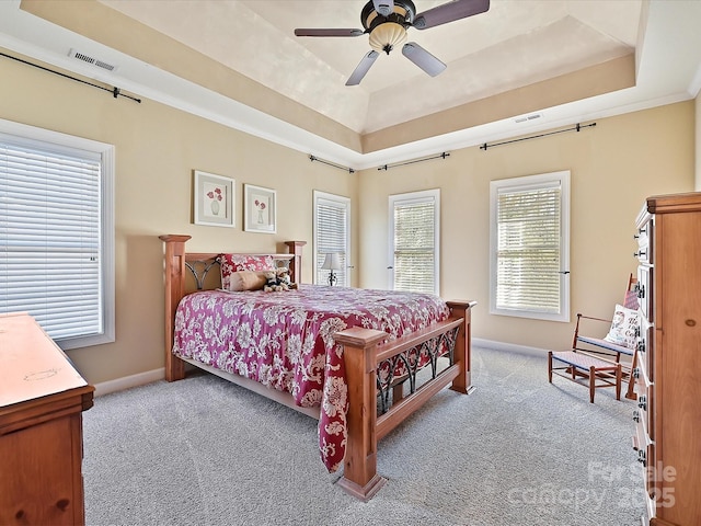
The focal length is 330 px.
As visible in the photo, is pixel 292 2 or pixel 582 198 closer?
pixel 292 2

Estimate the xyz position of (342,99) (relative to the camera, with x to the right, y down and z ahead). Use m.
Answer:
(-0.11, -2.24, 4.57)

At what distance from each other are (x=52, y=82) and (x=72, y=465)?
333 cm

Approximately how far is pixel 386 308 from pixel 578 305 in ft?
9.24

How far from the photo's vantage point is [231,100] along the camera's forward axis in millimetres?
3504

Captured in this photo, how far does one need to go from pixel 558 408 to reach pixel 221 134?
4.27 metres

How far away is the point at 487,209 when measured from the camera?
444 centimetres

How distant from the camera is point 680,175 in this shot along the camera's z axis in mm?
3289

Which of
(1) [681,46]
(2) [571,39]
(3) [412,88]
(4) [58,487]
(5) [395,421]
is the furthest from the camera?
(3) [412,88]

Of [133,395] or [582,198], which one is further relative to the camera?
[582,198]

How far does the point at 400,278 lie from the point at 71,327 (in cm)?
405

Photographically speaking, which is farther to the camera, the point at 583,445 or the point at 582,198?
the point at 582,198

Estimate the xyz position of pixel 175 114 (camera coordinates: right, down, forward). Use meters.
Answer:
(-1.81, -1.54, 3.47)

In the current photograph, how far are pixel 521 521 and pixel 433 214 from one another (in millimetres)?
3955

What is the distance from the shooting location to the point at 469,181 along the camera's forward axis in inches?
181

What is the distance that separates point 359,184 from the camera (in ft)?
19.1

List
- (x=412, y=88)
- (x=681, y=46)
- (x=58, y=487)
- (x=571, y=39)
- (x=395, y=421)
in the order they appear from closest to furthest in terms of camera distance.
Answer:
1. (x=58, y=487)
2. (x=395, y=421)
3. (x=681, y=46)
4. (x=571, y=39)
5. (x=412, y=88)

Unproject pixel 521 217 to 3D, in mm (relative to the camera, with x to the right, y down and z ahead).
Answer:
(2149, -570, 4188)

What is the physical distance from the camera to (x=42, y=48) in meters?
2.61

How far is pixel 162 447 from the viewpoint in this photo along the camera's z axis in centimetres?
210

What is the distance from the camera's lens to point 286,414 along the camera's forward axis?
252 centimetres

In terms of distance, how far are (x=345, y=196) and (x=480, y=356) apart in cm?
318

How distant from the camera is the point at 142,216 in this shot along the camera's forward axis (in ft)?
10.5
